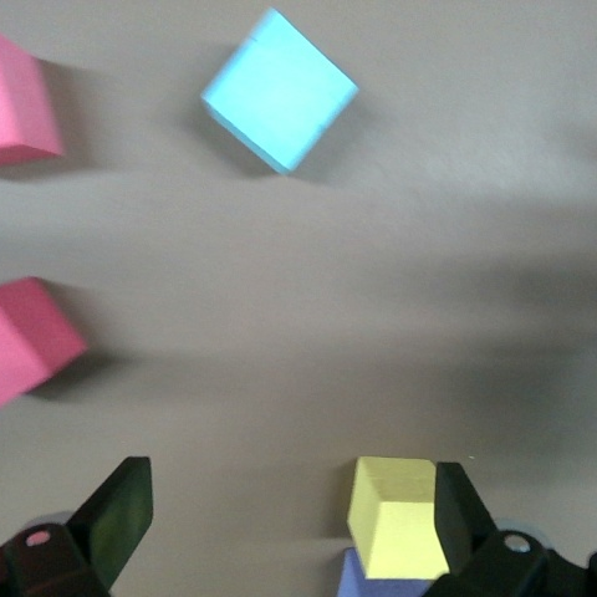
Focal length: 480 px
Which way would a fan aimed from the yellow block at column 391, row 513 at the light blue block at column 277, row 93 push the air, right or left as seen by the camera? Answer in JSON.

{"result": "left"}

In a Cartesian frame with y pointing up over the image, would subtracting the y of the yellow block at column 391, row 513 from the y of the red block at column 4, row 338 give a positive or negative number? Answer in JSON.

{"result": "positive"}

Suppose a robot labels objects in order along a horizontal pass, and the yellow block at column 391, row 513 gets an earlier label than the red block at column 4, row 338. Did it start at the right or left? Answer in JSON.

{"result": "right"}

Imagine showing someone this image flipped left-to-right; which object would they see farther right, the red block at column 4, row 338 or the light blue block at column 277, row 93? Answer in JSON.

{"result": "the red block"}

